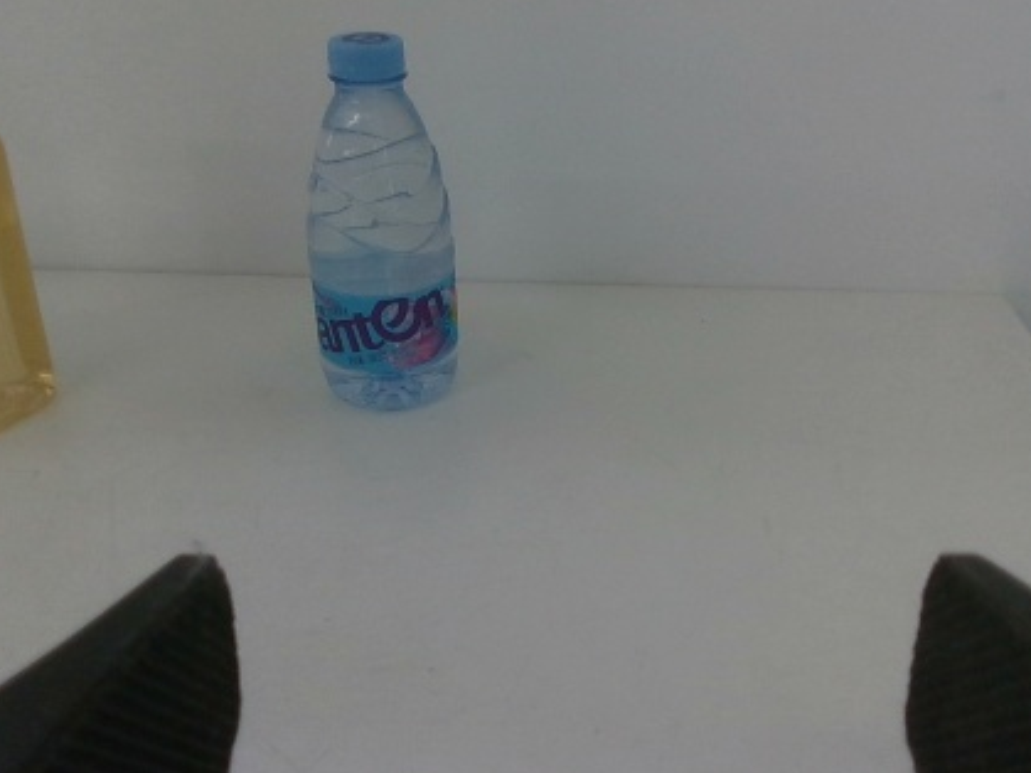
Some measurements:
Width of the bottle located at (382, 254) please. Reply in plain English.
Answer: Somewhere near 6.4 cm.
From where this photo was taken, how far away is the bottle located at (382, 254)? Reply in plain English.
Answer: The depth is 48.4 cm.
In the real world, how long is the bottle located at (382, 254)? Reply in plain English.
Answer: I'd say 16.7 cm.
